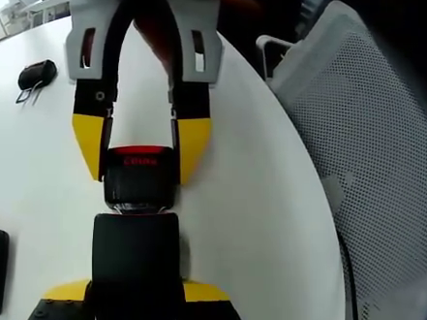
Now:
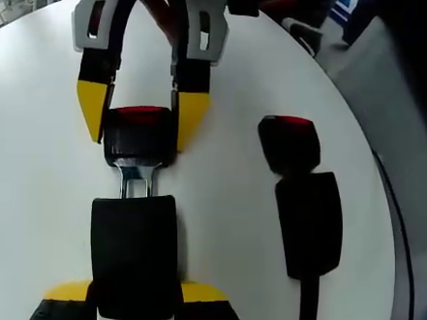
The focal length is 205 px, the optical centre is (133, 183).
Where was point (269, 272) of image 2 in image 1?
hidden
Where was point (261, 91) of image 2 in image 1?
[138, 120]
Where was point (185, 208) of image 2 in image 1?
[17, 236]
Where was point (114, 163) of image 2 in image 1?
moved
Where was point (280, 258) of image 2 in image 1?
hidden
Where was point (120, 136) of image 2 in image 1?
moved
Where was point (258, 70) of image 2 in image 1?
[150, 95]
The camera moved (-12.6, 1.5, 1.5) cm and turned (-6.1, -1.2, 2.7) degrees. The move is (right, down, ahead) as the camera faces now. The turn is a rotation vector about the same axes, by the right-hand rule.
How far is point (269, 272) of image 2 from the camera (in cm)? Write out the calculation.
Match in image 1: hidden, so can't triangulate
Depth ≈ 11.0 cm
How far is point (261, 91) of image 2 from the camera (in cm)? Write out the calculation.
Match in image 1: (138, 120)
Lens distortion: too large to triangulate
Depth ≈ 16.6 cm
